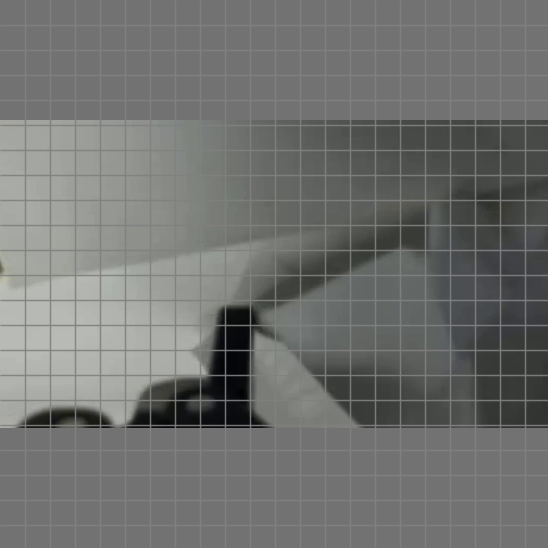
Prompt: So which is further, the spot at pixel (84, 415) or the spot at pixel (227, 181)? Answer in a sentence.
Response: The spot at pixel (227, 181) is more distant.

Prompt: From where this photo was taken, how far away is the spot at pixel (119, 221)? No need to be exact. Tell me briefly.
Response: About 0.14 m from the camera.

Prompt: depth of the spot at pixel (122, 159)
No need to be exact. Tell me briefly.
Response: 0.14 m from the camera.

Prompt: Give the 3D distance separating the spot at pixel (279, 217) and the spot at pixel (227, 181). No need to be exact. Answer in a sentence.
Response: They're about 0.01 m apart.

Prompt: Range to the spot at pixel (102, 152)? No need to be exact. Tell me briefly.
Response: Estimated at 0.14 m.

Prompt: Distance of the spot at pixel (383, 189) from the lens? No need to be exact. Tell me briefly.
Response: 0.14 m, roughly.

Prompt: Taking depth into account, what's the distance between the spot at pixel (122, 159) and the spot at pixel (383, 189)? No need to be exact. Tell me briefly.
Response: Roughly 0.05 m.

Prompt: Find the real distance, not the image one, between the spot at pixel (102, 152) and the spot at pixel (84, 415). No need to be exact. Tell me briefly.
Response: Roughly 0.05 m in a straight line.

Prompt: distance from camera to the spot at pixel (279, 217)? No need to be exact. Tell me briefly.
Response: 0.14 m, roughly.

